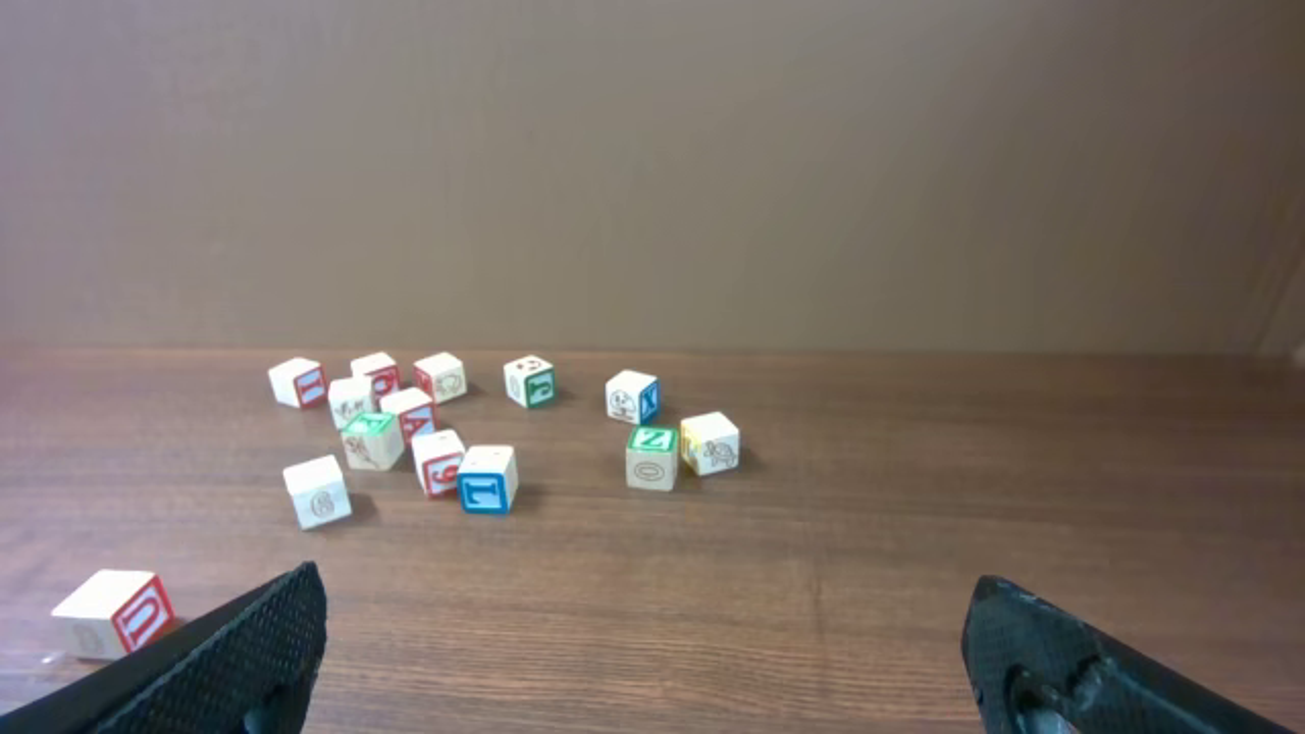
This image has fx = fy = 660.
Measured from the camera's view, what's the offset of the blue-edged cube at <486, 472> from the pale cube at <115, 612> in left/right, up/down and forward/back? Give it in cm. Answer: right 15.1, then up 5.0, then forward 10.1
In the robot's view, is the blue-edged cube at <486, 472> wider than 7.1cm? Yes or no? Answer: no
